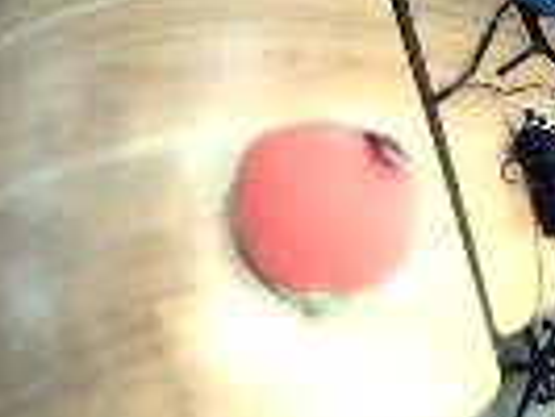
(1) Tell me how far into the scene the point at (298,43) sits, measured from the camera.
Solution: That's 30.5 cm.
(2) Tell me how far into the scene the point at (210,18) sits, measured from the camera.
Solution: That's 29.3 cm.
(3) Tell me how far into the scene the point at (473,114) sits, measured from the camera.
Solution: That's 39.5 cm.
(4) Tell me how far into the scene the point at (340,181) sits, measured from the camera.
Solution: That's 17.5 cm.
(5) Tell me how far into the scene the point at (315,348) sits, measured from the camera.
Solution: That's 24.0 cm.
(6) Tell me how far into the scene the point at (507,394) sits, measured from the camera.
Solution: That's 96.4 cm.
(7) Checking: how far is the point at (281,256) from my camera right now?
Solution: The depth is 18.9 cm.
